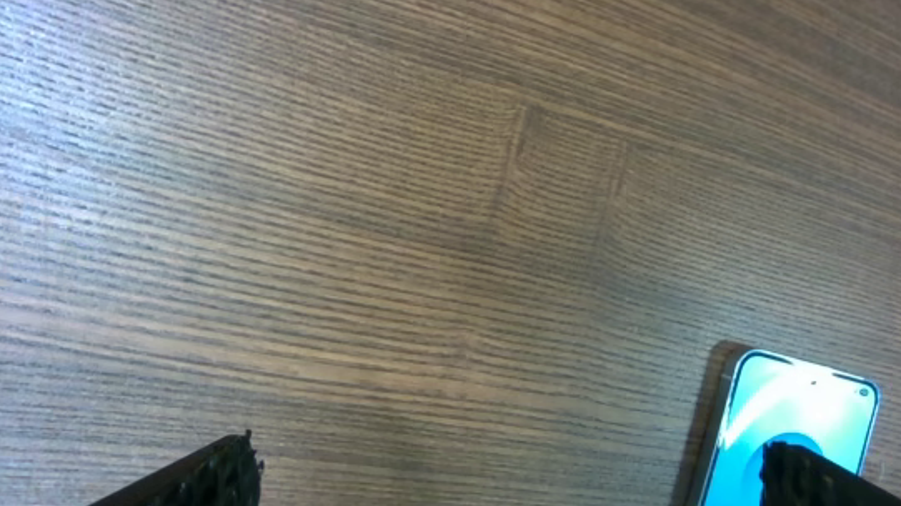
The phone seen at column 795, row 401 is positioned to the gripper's right.
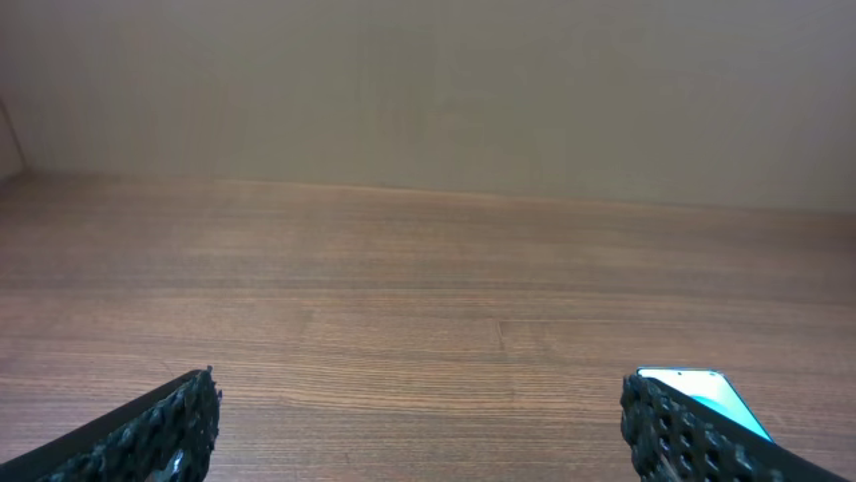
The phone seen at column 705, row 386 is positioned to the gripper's right.
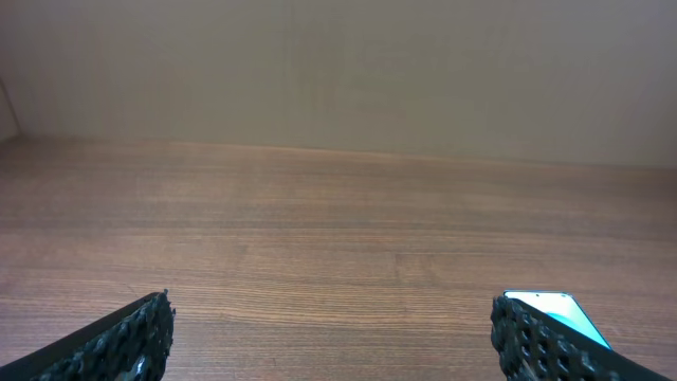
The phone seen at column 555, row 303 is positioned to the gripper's right.
